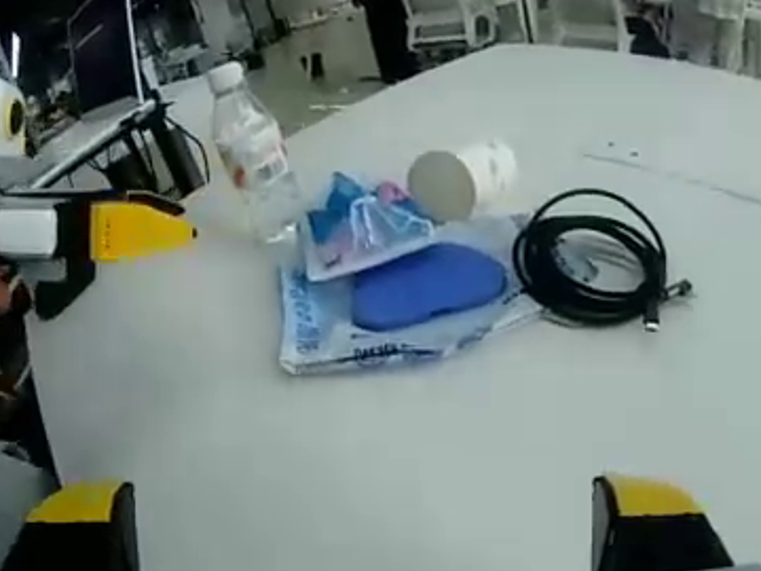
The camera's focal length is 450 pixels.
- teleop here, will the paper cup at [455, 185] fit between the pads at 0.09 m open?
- Yes
